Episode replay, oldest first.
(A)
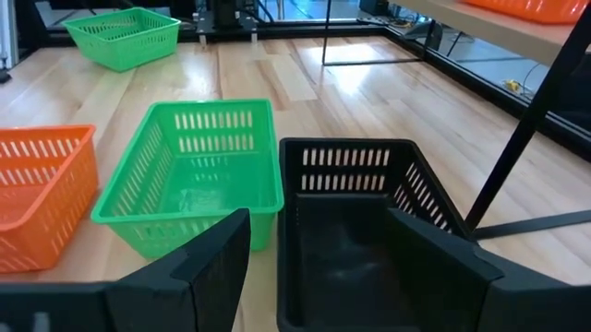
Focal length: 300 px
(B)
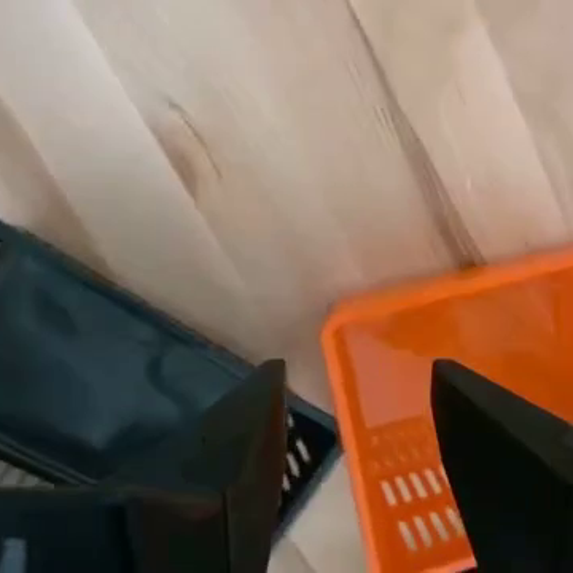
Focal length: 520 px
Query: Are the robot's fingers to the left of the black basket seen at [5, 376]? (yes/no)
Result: no
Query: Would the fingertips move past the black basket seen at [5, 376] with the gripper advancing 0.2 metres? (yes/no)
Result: yes
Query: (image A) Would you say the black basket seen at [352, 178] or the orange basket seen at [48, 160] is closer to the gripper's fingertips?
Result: the black basket
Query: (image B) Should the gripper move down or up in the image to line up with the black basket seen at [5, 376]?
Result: down
